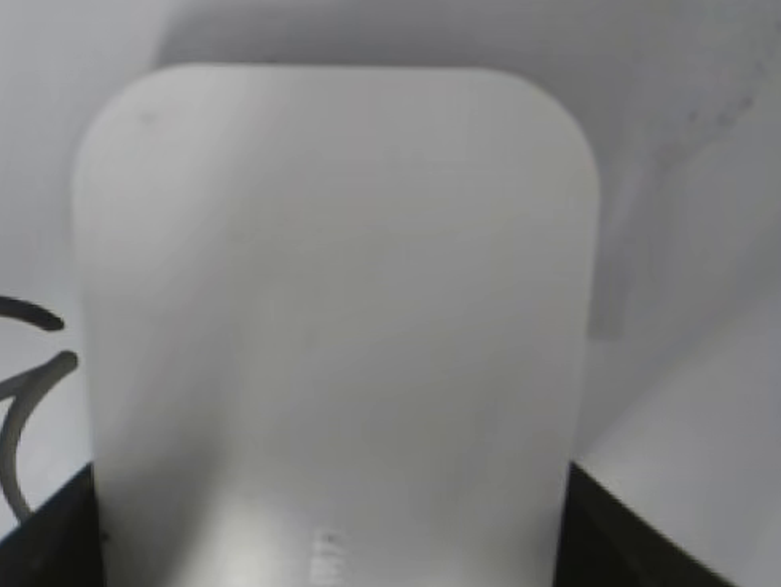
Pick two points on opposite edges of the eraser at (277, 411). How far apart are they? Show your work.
Real size ≈ 6.0 cm
Opposite edges: (91, 411), (574, 411)
Size in the image = 574 − 91 = 483 px
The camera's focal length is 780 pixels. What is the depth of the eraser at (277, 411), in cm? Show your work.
Depth = focal length × real size / size in the image = 780 × 6.0 / 483 = 9.7 cm
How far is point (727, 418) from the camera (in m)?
0.148
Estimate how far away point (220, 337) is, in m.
0.093
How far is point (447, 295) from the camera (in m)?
0.092
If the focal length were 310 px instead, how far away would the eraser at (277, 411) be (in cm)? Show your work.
Depth = focal length × real size / size in the image = 310 × 6.0 / 483 = 3.9 cm
